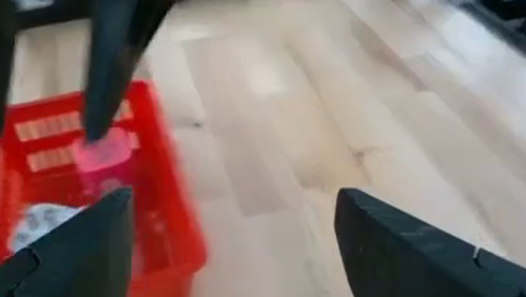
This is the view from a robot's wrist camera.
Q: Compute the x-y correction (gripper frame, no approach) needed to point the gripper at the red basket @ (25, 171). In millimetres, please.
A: Shift 124 millimetres to the left and 82 millimetres down.
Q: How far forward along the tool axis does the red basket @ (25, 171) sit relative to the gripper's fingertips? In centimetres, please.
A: 19.1 centimetres in the pointing direction.
